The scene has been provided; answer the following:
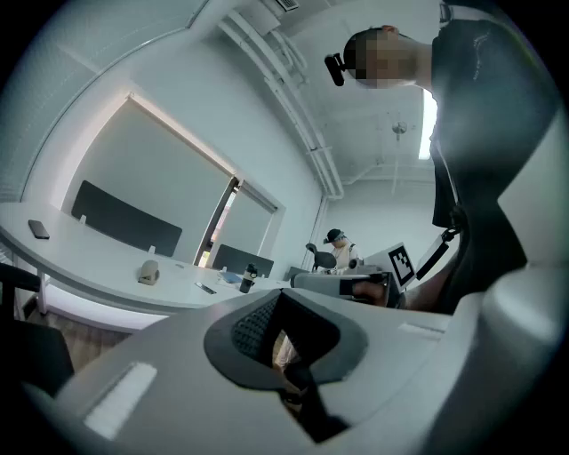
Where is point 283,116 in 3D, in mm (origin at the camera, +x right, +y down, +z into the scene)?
(31, -1543, 1626)

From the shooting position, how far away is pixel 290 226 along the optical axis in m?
2.106

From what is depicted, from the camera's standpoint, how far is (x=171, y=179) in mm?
910

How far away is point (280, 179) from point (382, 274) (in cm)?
180.1

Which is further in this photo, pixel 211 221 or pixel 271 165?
pixel 271 165

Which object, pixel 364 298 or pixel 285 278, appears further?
pixel 285 278

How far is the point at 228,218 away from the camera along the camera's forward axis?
1.430 m

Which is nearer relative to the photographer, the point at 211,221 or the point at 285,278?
the point at 211,221

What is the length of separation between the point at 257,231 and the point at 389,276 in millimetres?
1704

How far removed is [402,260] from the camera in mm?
163

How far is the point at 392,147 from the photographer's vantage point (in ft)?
6.099

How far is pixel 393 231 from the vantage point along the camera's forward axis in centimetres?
221.7

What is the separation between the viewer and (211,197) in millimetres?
1229

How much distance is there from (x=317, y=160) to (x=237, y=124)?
1.474 m

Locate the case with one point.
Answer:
(148, 271)

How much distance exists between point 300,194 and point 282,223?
2.210ft

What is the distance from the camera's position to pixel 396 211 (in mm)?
2303

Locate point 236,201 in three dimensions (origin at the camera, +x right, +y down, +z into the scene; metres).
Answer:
(-0.515, -0.262, 1.483)
